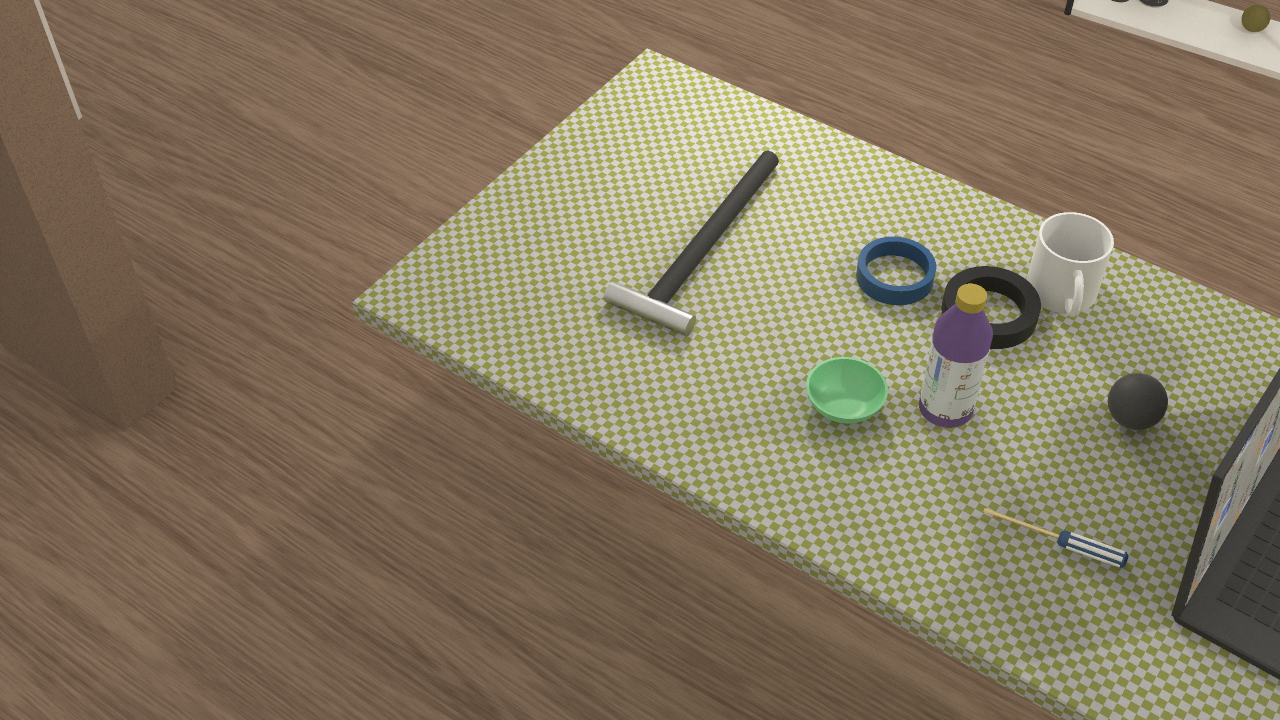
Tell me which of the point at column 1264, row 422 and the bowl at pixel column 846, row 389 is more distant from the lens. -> the bowl at pixel column 846, row 389
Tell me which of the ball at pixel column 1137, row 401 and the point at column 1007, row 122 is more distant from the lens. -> the point at column 1007, row 122
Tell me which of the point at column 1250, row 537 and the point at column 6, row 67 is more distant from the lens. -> the point at column 6, row 67
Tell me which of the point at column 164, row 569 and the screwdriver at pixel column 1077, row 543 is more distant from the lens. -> the point at column 164, row 569
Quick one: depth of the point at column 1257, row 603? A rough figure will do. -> roughly 5 feet
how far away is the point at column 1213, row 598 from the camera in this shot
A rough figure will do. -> roughly 5 feet
